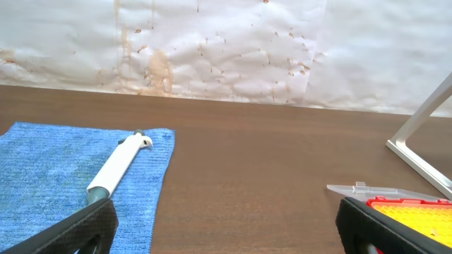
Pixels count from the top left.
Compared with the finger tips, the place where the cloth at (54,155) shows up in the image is higher.
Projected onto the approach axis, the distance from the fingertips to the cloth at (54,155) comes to 22cm.
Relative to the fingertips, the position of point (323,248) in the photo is lower.
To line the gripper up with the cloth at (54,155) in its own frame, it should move 28cm left and 13cm down.
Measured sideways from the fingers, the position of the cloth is 28cm left.
